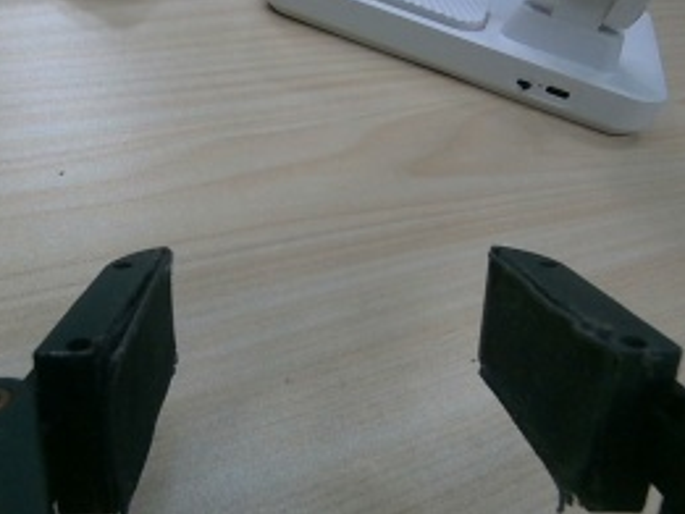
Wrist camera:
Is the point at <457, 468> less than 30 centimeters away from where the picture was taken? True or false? True.
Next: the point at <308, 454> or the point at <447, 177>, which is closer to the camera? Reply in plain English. That would be the point at <308, 454>.
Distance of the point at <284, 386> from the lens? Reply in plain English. Roughly 12.9 centimeters.
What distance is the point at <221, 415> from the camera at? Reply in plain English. It's roughly 12.1 centimeters from the lens.
